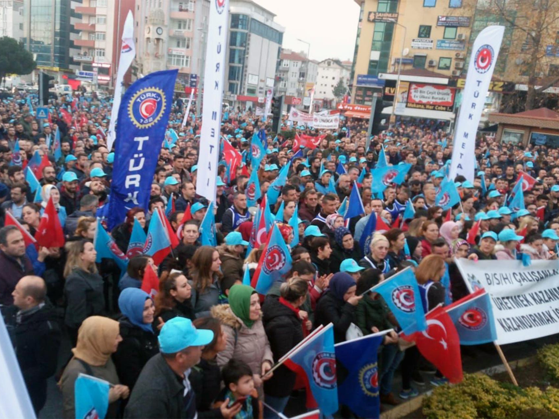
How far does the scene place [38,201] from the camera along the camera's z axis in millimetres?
6799

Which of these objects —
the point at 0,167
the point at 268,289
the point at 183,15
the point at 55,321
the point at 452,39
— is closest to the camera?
the point at 55,321

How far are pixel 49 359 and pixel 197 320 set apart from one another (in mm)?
1175

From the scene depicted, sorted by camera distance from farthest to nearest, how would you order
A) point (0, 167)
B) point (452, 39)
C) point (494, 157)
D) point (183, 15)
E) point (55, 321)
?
point (183, 15) > point (452, 39) > point (494, 157) > point (0, 167) > point (55, 321)

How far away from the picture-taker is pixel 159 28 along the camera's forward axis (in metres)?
72.2

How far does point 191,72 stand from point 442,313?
78482 mm

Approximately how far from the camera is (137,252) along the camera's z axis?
5.75 meters

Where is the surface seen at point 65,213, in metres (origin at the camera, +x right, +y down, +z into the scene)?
(-2.87, 0.05, 6.64)

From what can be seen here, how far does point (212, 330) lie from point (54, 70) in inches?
3448

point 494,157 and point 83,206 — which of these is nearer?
point 83,206

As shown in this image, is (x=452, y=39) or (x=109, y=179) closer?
(x=109, y=179)

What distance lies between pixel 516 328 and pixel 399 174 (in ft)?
19.3

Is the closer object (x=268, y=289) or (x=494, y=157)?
(x=268, y=289)

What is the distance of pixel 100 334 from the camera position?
303 centimetres

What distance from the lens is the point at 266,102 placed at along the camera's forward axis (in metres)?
23.7

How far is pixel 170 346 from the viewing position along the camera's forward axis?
2765 millimetres

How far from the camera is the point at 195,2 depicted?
76.3m

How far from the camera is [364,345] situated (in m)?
4.07

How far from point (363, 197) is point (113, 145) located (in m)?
7.33

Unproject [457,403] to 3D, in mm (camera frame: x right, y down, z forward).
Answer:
(1640, 1783, 4569)

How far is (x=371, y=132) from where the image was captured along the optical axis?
13.9 metres

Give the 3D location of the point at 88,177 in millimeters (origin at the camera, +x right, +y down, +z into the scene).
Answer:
(-3313, -549, 8635)

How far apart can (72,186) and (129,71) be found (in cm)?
4486
